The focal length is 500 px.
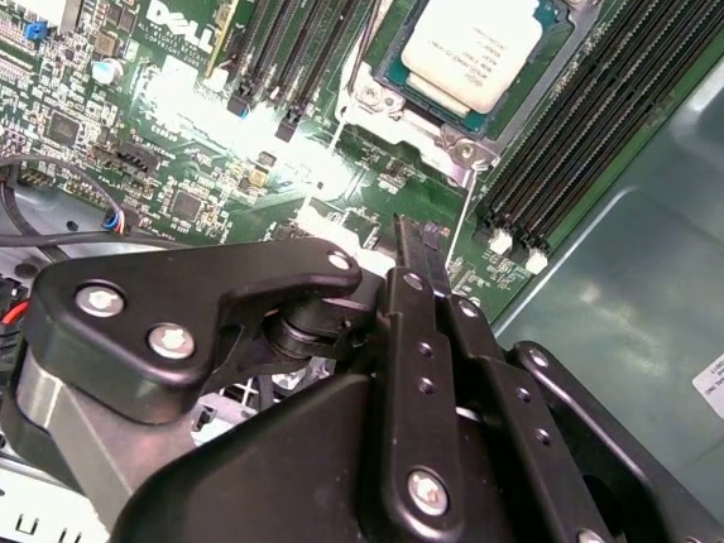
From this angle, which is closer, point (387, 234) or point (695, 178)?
point (695, 178)

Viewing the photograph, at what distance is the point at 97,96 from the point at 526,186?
186mm

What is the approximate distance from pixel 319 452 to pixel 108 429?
2.8cm

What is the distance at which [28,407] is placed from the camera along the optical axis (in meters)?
0.073

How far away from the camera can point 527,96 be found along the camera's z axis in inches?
8.04

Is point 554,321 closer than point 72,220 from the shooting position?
Yes

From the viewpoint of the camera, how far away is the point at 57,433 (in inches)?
2.79

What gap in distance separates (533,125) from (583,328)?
88mm

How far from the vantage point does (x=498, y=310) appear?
0.850ft

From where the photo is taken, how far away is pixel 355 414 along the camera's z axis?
0.079 meters

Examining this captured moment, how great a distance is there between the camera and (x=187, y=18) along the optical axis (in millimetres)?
193

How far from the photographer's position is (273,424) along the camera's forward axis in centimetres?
7.0

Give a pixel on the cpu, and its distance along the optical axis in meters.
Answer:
[476, 43], 0.188 meters

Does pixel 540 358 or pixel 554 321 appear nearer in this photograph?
pixel 540 358

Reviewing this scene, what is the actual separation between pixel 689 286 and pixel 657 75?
0.091m

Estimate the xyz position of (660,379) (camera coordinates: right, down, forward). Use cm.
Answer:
(9.7, 3.5, 15.9)

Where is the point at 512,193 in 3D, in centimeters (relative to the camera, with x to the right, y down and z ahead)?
(6.8, -3.5, 22.5)

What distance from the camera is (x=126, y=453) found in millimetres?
64
